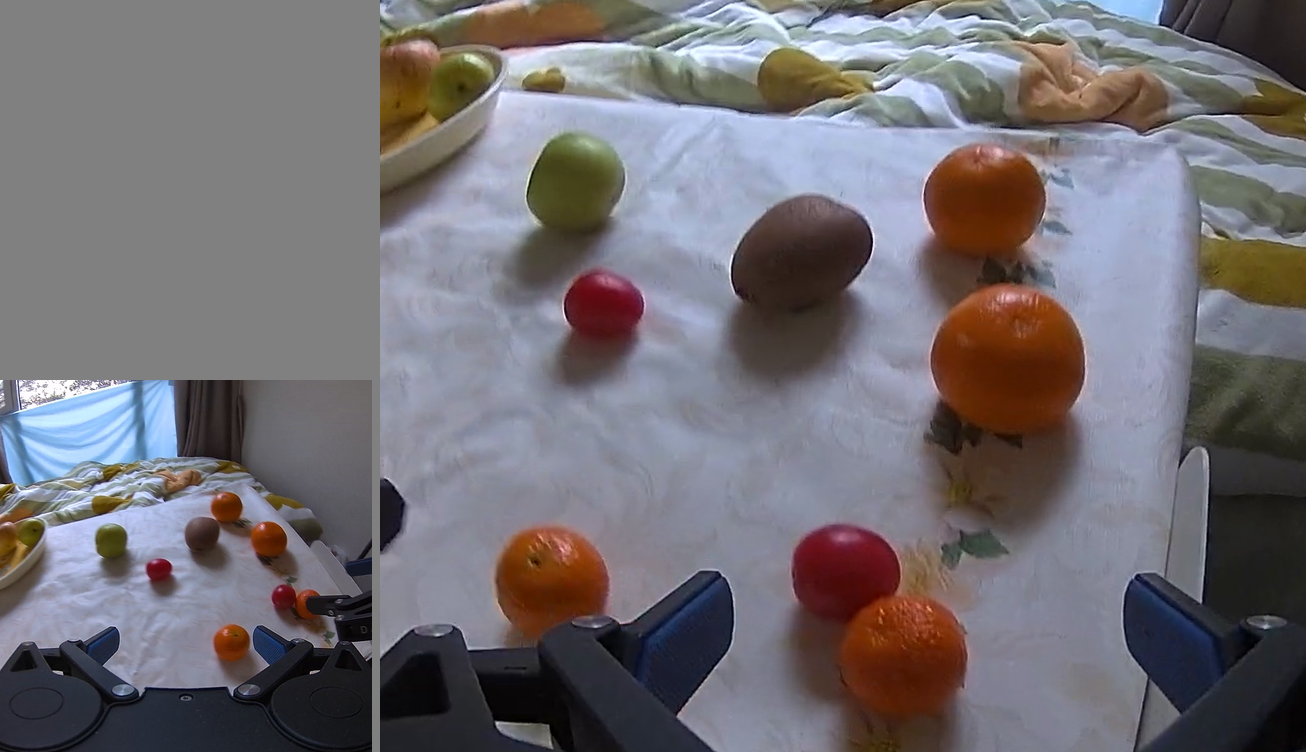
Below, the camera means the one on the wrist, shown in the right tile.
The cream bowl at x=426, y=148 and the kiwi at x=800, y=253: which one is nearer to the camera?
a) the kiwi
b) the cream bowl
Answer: a)
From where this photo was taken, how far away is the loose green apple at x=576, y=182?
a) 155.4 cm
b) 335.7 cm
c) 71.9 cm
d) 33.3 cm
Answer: d)
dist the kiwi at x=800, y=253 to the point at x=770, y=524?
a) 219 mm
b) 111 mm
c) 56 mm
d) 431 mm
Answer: b)
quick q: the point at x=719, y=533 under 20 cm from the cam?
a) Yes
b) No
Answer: b)
